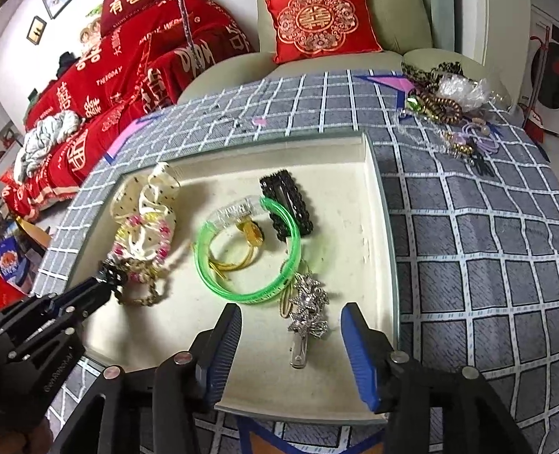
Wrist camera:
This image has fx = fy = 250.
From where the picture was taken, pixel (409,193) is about 191 millimeters away.
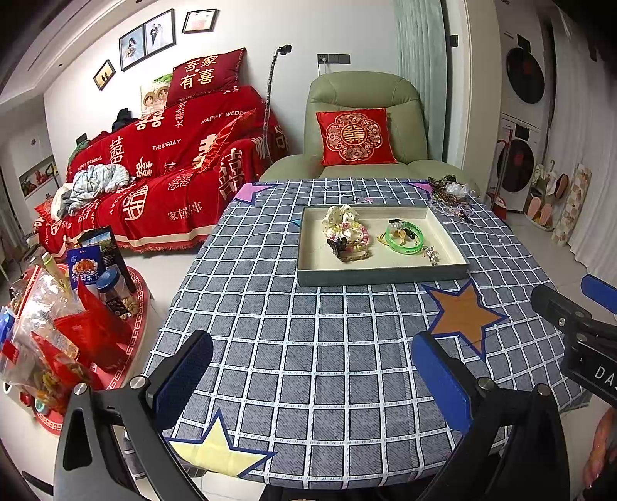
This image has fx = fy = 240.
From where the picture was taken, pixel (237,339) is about 305 millimeters away.
